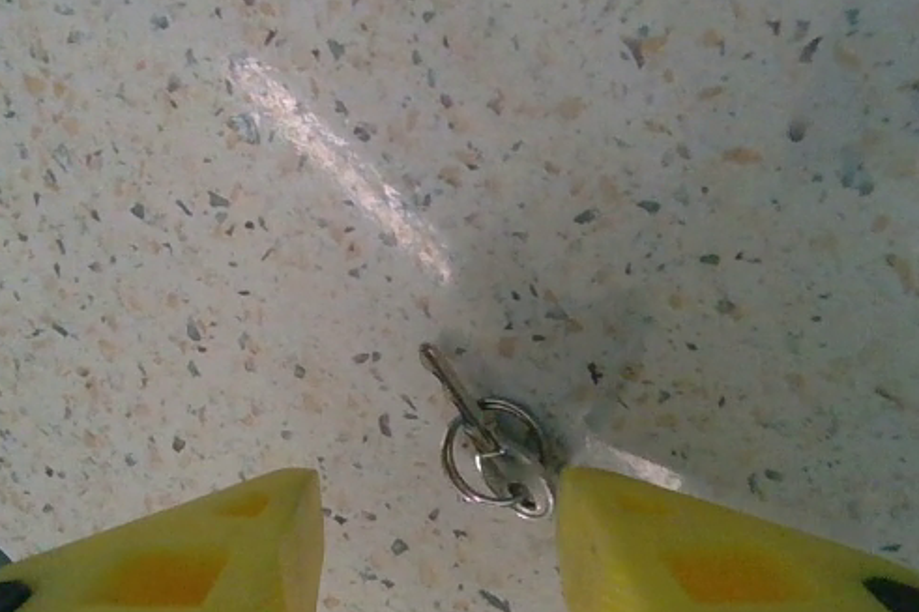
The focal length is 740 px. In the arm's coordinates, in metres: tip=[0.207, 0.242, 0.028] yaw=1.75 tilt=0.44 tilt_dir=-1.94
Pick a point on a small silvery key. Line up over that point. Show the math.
Small silvery key: pixel (513, 457)
Spot straight below the gripper: (486, 433)
Error right in the image ≈ 0.004 m
Error up in the image ≈ -0.004 m
Image right, in the arm's axes = (cos(yaw), sin(yaw)) = (cos(1.75), sin(1.75)) = (-0.178, 0.984)
Image up, in the arm's axes = (-sin(yaw), cos(yaw)) = (-0.984, -0.178)
Move = error right × image right + error up × image up = 0.004 × (-0.178, 0.984) + (-0.004) × (-0.984, -0.178) = (0.003, 0.005) m
New position = tip + move = (0.207, 0.242) + (0.003, 0.005) = (0.210, 0.247) m
Length of the move = √(0.003² + 0.005²) = 0.006 m
Already lined up (within 0.02 m)? 0.006 < 0.02, so yes
